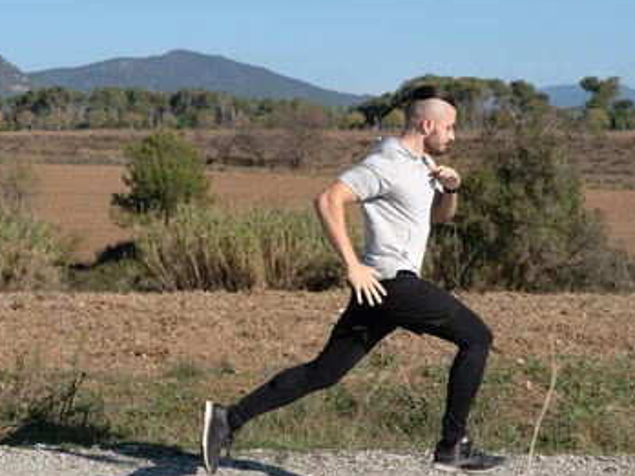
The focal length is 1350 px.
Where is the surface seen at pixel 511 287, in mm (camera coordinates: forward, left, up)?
(18891, -2726, -691)

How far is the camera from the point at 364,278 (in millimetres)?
5763

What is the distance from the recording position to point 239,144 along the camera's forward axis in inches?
2421

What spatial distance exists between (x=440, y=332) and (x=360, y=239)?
10.9 metres

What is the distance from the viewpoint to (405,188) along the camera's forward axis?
5.88 metres

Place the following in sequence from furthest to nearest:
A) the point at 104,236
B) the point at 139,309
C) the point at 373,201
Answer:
the point at 104,236, the point at 139,309, the point at 373,201

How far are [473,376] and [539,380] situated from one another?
277cm

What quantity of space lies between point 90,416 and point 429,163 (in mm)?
2920

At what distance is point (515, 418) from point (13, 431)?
9.33 ft

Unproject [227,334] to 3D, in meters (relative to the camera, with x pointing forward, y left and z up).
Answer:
(11.17, 0.74, -0.79)

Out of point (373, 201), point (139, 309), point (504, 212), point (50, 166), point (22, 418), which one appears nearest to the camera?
point (373, 201)

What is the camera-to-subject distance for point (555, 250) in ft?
63.4

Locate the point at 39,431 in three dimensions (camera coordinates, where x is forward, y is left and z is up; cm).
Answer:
(768, 155, -108)

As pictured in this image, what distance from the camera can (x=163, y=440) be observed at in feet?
24.4

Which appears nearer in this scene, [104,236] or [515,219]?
[515,219]

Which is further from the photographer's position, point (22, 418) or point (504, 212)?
point (504, 212)

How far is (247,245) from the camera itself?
1577 cm

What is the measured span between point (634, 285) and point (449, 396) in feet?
45.8

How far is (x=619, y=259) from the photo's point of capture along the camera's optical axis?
20605 mm

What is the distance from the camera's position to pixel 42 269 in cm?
1730

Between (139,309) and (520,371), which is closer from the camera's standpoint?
(520,371)

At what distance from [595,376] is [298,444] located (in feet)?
8.09

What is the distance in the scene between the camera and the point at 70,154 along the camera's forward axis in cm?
7588
